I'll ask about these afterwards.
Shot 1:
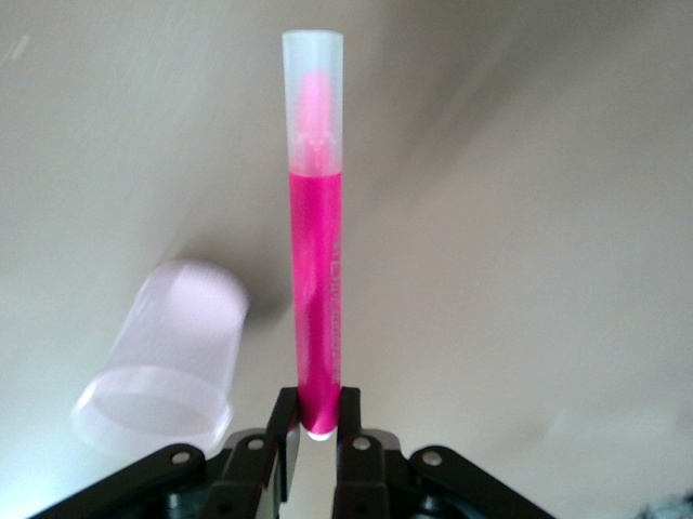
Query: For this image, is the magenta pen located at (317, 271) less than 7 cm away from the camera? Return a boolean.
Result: false
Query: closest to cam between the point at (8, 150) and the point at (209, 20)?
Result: the point at (209, 20)
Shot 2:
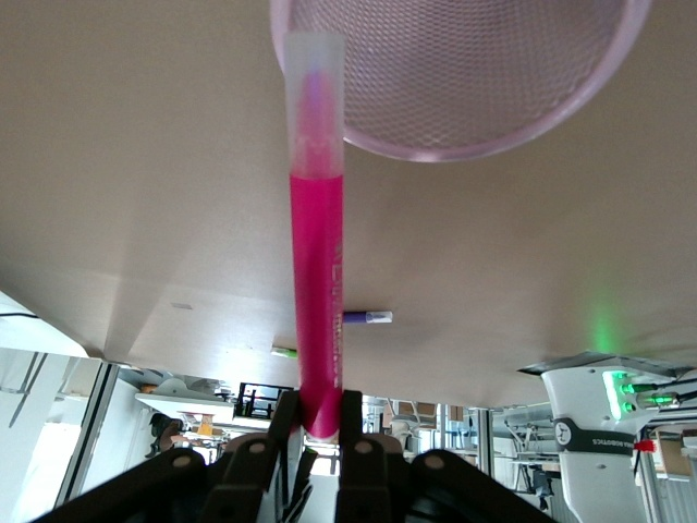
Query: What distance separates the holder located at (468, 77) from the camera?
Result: 14.0 cm
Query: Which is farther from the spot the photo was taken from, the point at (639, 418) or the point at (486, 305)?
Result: the point at (639, 418)
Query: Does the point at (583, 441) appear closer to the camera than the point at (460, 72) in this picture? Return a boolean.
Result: false
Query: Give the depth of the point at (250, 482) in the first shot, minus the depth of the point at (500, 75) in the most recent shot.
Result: -3.7 cm
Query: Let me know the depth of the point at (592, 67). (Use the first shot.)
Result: 22.3 cm
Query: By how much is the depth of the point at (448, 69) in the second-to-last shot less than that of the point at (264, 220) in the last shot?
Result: 16.7 cm
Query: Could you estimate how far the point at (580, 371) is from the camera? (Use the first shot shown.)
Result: 40.3 cm
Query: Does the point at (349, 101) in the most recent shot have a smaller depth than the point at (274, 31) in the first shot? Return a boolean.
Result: true
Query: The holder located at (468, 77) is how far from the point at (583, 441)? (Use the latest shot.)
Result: 73.2 cm
